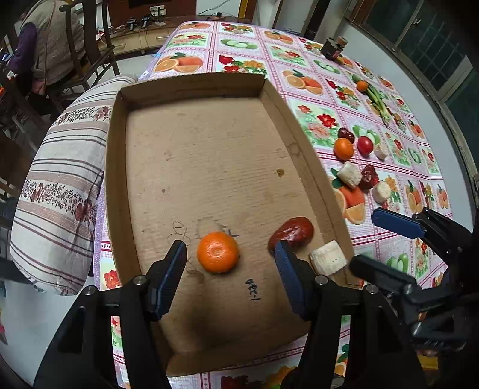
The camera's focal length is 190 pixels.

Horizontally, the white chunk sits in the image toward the right.
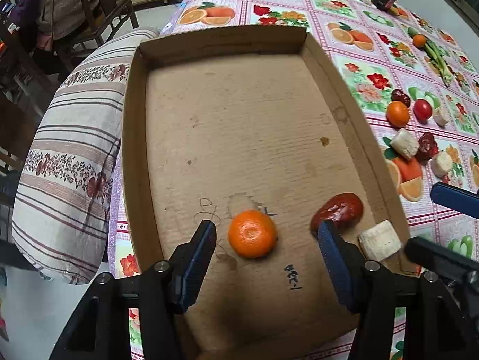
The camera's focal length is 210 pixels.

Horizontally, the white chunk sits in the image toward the right.
